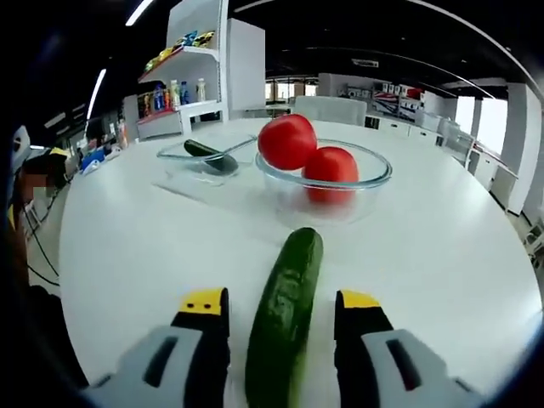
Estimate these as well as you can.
As the crow flies, the white table near (136, 246) to the loose dark green cucumber near (285, 298) is 192 mm.
Of the loose dark green cucumber near (285, 298) and the white table near (136, 246), the one farther from the camera is the white table.
From where the picture was taken, point (237, 67) is about 2160 mm away.
The estimated depth of point (294, 339) from the camera is 75 mm.
Between point (303, 79) and point (262, 235), the one lying at greater depth is point (303, 79).
The camera is separated from point (409, 211) by 208 mm.
The distance from the camera to point (398, 155) is 433 mm.
Point (217, 140) sits 366 mm from the camera.
